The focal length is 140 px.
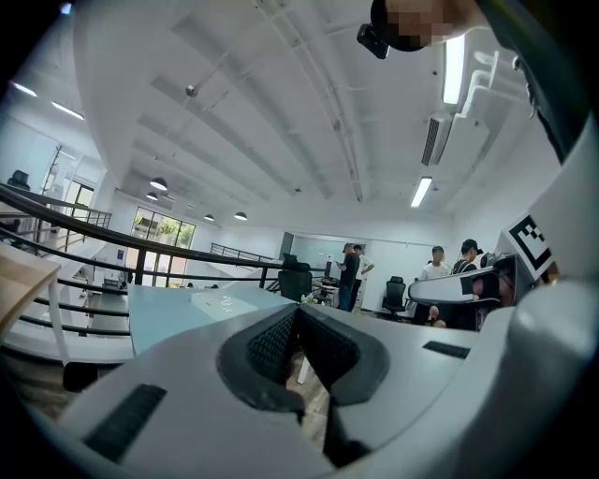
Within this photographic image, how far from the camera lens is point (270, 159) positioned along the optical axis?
375.9 cm

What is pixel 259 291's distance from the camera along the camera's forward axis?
139.1 centimetres

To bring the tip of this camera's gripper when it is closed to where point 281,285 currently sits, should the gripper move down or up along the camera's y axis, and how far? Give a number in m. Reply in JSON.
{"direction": "down", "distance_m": 0.472}

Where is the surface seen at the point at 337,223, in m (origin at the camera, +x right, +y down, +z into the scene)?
(1.400, -0.446, 4.718)

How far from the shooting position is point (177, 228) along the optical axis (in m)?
5.913

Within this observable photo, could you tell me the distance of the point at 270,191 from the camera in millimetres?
5667

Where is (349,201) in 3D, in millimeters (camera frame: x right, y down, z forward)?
(1844, -1203, 4666)

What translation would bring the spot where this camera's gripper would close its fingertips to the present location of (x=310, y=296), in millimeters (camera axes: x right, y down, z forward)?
(198, 855, 1916)

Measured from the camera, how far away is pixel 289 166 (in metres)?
3.902

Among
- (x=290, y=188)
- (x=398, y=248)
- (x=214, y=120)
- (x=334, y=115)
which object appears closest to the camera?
(x=334, y=115)

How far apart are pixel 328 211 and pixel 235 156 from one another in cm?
355.9

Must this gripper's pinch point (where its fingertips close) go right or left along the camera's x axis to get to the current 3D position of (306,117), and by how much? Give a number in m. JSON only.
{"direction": "right", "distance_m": 0.179}

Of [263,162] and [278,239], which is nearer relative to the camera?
[263,162]

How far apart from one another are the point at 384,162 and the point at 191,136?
4.950 meters

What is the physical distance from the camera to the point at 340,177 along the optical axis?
3.839 m

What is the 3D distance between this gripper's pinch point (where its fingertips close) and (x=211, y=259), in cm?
137.8

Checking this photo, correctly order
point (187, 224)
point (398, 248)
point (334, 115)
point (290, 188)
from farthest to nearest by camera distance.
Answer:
point (187, 224)
point (290, 188)
point (398, 248)
point (334, 115)

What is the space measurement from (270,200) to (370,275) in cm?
506.3

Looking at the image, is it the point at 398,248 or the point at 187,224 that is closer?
the point at 398,248

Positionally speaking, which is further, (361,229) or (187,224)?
(187,224)

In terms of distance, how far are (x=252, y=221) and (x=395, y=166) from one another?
5900mm

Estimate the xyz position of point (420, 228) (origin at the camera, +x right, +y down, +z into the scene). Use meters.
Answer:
(3.730, -0.220, 3.439)

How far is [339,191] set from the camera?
4618 mm

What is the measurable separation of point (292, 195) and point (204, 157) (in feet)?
11.201

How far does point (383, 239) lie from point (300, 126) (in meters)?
3.766

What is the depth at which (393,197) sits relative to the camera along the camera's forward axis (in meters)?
3.896

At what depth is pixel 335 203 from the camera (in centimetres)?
488.8
